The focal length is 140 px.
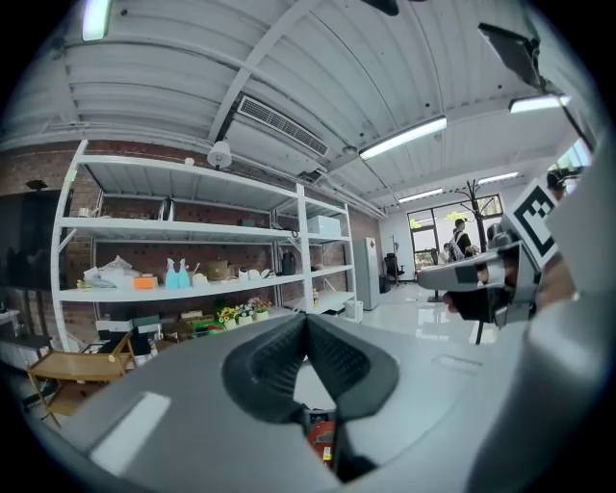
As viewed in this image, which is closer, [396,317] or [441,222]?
[396,317]

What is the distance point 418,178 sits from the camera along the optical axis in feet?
9.151

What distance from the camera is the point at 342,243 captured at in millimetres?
3108

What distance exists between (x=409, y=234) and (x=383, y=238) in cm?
100.1

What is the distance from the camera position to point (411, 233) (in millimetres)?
4895

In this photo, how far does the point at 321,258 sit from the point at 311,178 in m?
1.416

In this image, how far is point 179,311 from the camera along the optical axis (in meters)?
1.052

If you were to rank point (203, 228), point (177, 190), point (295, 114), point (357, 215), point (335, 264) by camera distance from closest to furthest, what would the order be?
1. point (203, 228)
2. point (177, 190)
3. point (295, 114)
4. point (335, 264)
5. point (357, 215)

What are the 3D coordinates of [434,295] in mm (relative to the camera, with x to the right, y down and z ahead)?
(3044, 1103, 2735)

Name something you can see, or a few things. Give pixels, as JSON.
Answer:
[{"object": "red vacuum cleaner", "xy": [323, 439]}]

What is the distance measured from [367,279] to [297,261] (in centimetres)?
145.8

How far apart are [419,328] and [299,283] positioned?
188.9cm

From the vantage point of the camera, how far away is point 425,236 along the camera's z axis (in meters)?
4.560

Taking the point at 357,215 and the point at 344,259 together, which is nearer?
the point at 344,259

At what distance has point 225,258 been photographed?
145.1cm

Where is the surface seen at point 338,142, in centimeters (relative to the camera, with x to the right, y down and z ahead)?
(47.0, -158.8, 187.4)

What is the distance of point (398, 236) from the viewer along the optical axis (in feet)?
16.442

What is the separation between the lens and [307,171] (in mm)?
2084
